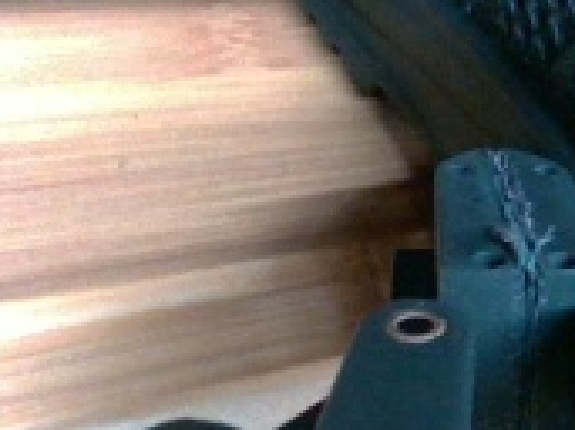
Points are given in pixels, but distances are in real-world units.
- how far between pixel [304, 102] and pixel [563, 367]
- I'd say 88 millimetres.
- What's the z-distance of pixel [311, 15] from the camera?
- That's 160 millimetres.
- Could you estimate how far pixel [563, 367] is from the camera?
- About 79 millimetres from the camera.
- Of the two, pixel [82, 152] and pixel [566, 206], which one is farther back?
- It would be pixel [82, 152].
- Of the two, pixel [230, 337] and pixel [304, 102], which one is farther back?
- I'd go with pixel [304, 102].
